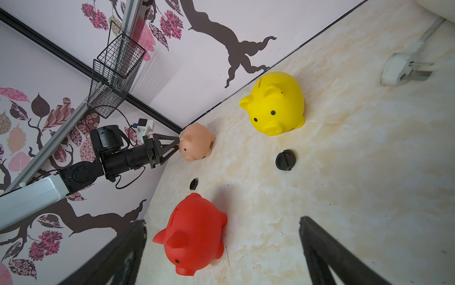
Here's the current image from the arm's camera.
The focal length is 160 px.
to point at the yellow piggy bank seen at (x=274, y=105) how must the gripper move in left right and up down
[A] 8.5cm right and 1.4cm up [B] 8.5cm left and 1.4cm up
=> [A]
How far in front of the tool tip does the yellow piggy bank seen at (x=274, y=105) sit along the gripper's pointing direction, ignoring sideways offset?
[A] 19.8cm [B] 40.8cm
=> [A]
Lateral offset direction of the peach-pink piggy bank seen at (x=196, y=138) relative to the TCP: left or right?
[A] left [B] right
=> [A]
How far must you still advance to be level with the red piggy bank seen at (x=190, y=238)?
[A] 14.8cm [B] 21.3cm [C] 10.2cm [D] 30.8cm
=> [C]
